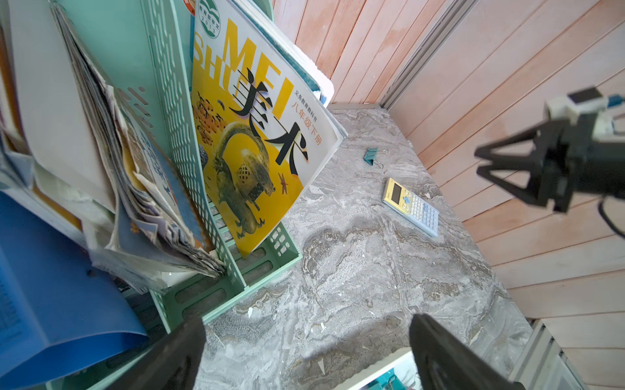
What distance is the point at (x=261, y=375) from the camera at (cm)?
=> 29.3
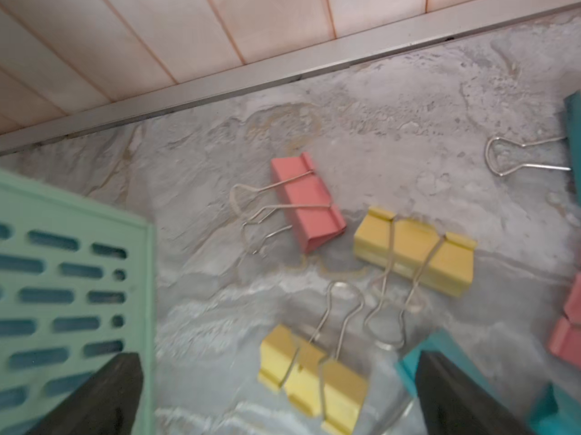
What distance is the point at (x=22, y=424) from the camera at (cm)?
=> 11.9
